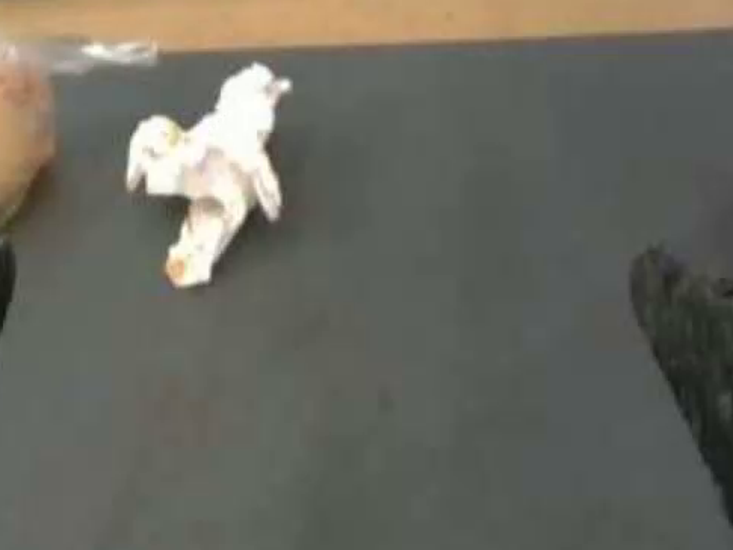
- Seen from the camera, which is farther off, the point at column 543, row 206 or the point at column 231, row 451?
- the point at column 543, row 206
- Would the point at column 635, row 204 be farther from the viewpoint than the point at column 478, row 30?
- no
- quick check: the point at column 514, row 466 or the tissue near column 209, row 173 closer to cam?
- the point at column 514, row 466
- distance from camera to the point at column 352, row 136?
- It's roughly 0.328 m from the lens.
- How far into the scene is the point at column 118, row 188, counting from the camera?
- Its depth is about 0.298 m.
